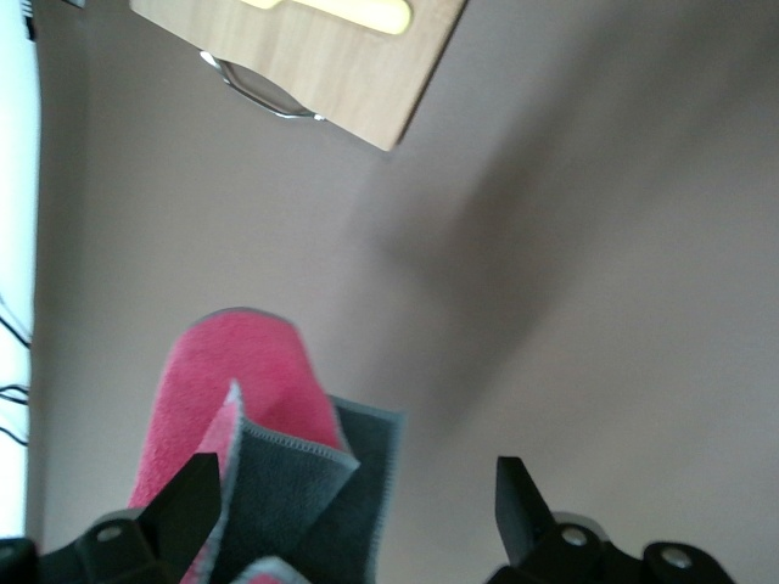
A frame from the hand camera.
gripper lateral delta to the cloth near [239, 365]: left 5.3 centimetres
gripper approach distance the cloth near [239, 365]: 3.6 centimetres
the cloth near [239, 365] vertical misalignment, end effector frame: up 2.6 centimetres
